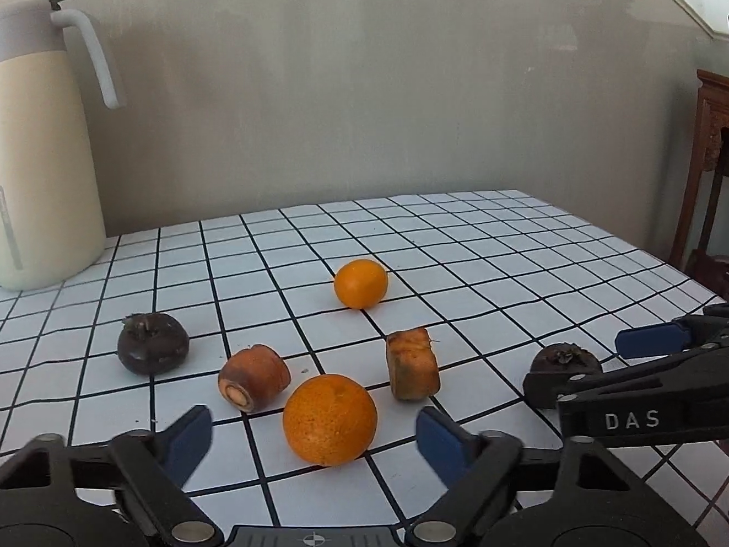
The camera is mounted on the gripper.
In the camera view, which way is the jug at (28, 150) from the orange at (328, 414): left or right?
Left.
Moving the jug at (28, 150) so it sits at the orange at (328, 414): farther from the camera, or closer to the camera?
Closer.
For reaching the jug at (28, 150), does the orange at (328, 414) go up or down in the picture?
Up.
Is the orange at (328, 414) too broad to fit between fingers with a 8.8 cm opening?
No.
